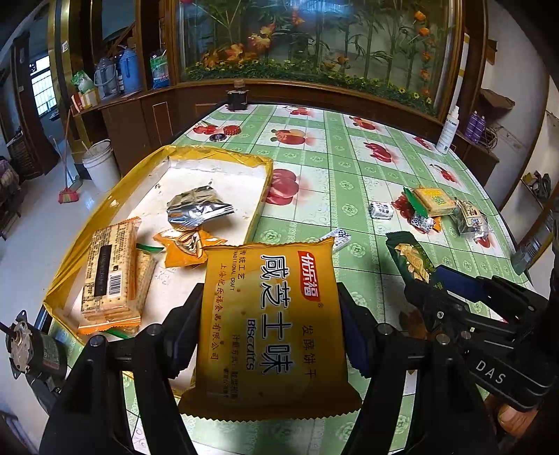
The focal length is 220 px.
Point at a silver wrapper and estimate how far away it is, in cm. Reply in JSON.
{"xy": [196, 210], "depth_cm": 20.6}
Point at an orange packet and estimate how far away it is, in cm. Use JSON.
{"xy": [185, 245], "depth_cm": 20.2}
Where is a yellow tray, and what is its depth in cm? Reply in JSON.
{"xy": [217, 154], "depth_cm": 30.3}
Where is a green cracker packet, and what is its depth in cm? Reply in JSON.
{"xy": [412, 259], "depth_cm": 14.4}
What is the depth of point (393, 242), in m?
0.15
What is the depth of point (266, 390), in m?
0.07
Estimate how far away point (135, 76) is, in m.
0.98
